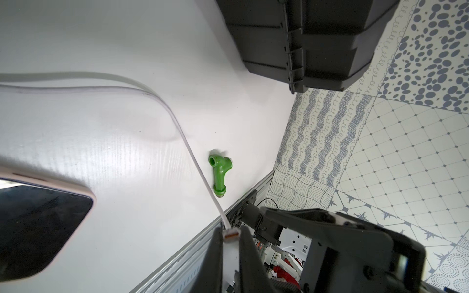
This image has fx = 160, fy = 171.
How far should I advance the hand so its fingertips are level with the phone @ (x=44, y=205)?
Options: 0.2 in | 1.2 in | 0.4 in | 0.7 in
1.2 in

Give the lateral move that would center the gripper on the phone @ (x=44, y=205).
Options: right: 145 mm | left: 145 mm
left: 145 mm

